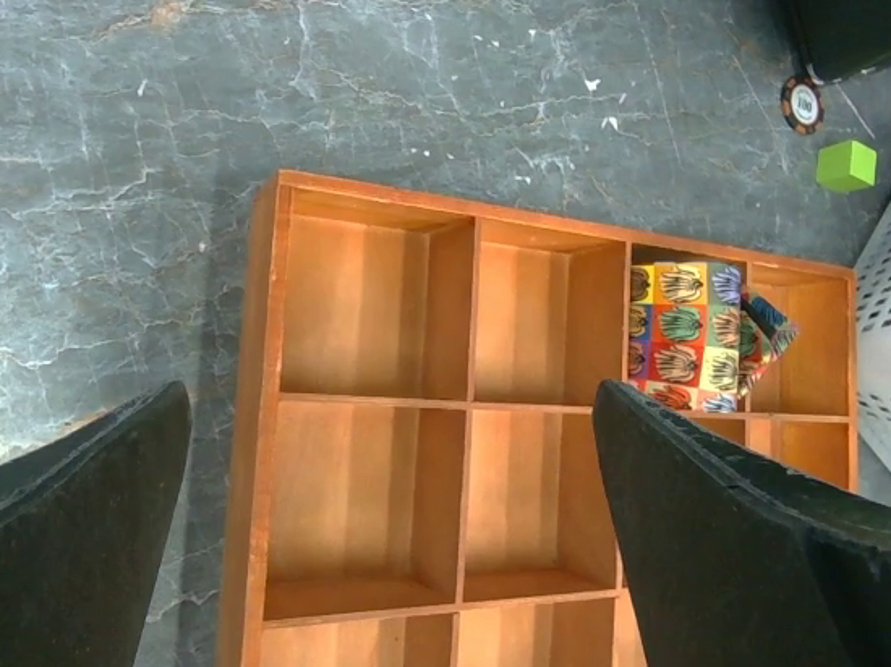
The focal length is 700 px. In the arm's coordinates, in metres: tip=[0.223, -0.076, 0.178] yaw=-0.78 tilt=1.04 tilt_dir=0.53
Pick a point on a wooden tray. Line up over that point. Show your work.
Wooden tray: pixel (425, 567)
Where the gripper would land: (263, 391)
Error right in the picture ≈ 0.079 m
Error up in the picture ≈ -0.080 m
Picture right, in the arm's axes = (cos(yaw), sin(yaw)) = (cos(-0.78), sin(-0.78)) = (0.711, -0.703)
Picture up, in the arm's axes = (-sin(yaw), cos(yaw)) = (0.703, 0.711)
Move = error right · picture right + error up · picture up = 0.079 · (0.711, -0.703) + (-0.080) · (0.703, 0.711) = (0.000, -0.112) m
Goal = tip + move = (0.223, -0.076) + (0.000, -0.112) = (0.223, -0.188) m
Distance to move = √(0.000² + (-0.112)²) = 0.112 m
Lined up to begin with (within 0.02 m)? 0.112 ≥ 0.02, so no
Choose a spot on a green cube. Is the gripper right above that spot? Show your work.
Green cube: pixel (849, 157)
Where the gripper would land: (263, 391)
Error right in the picture ≈ 0.389 m
Error up in the picture ≈ 0.144 m
Picture right, in the arm's axes = (cos(yaw), sin(yaw)) = (cos(-0.78), sin(-0.78)) = (0.711, -0.703)
Picture up, in the arm's axes = (-sin(yaw), cos(yaw)) = (0.703, 0.711)
Move = error right · picture right + error up · picture up = 0.389 · (0.711, -0.703) + 0.144 · (0.703, 0.711) = (0.378, -0.171) m
Goal = tip + move = (0.223, -0.076) + (0.378, -0.171) = (0.601, -0.247) m
Distance to move = √(0.378² + (-0.171)²) = 0.415 m
Lined up (within 0.02 m)? 0.415 ≥ 0.02, so no
